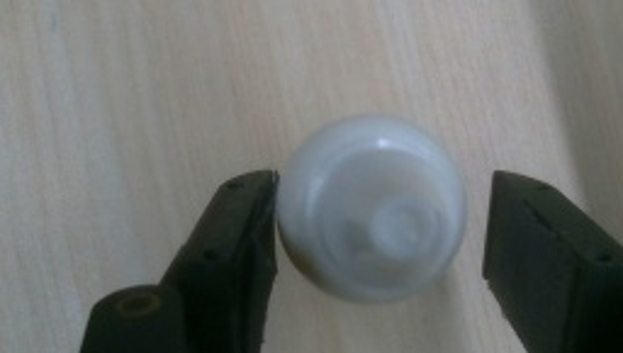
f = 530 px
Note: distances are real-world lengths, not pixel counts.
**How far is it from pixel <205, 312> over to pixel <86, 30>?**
9.1 cm

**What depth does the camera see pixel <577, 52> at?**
13.1 cm

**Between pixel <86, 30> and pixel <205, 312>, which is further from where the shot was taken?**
pixel <86, 30>

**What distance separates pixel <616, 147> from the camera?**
13.2 cm

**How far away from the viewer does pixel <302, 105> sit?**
13.2 cm

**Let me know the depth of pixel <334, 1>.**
13.1 cm

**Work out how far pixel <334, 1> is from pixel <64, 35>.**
6.7 cm

